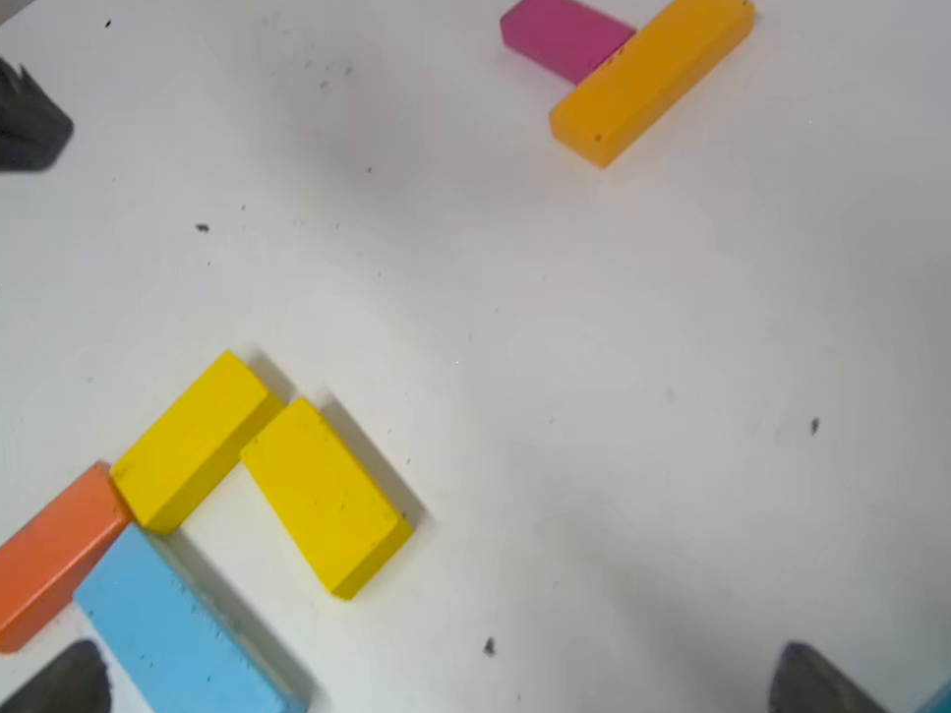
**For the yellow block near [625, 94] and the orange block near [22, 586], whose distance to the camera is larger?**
yellow block

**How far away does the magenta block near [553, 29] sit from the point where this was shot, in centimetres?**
30.1

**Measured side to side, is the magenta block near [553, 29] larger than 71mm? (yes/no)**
No.

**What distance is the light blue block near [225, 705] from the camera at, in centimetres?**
19.3

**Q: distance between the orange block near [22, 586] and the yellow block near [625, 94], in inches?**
11.2

